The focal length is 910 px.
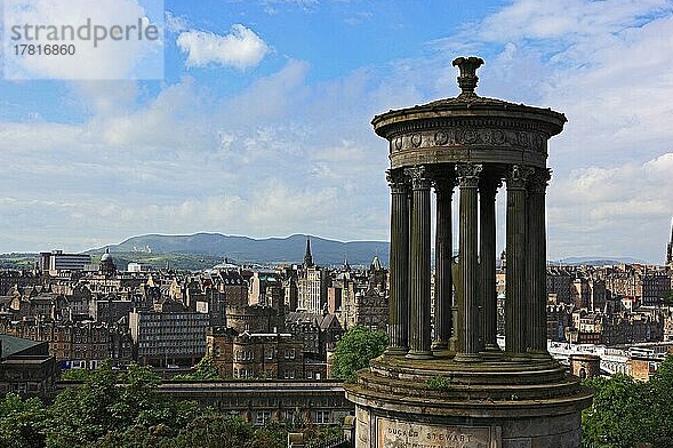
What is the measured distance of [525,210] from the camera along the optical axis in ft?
70.8

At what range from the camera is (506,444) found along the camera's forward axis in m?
20.1

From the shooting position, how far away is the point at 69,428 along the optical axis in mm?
37823

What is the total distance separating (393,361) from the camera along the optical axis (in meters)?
21.6

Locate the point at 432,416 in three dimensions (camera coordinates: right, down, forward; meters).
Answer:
(2.13, 4.27, 20.11)

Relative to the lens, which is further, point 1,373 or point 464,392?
point 1,373

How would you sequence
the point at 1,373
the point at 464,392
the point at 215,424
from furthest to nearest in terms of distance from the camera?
1. the point at 1,373
2. the point at 215,424
3. the point at 464,392

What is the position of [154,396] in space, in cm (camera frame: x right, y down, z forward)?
(-846, 801, 4223)

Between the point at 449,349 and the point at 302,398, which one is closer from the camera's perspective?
the point at 449,349

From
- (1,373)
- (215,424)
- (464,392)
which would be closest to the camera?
(464,392)

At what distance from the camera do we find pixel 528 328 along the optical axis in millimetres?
21524

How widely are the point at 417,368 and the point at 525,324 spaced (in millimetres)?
2902

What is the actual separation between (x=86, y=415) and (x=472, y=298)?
2363 cm

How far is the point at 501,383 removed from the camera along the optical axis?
2019 cm

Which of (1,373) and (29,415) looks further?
(1,373)

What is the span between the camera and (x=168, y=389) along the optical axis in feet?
238

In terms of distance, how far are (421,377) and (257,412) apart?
55.4 meters

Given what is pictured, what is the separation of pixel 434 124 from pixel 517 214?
9.47 ft

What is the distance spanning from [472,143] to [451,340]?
5413mm

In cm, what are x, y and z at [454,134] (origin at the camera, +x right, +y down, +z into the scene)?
(277, -211, 2135)

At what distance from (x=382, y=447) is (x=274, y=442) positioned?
2051 centimetres

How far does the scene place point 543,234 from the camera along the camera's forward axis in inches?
869

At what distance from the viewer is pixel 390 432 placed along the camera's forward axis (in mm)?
20831
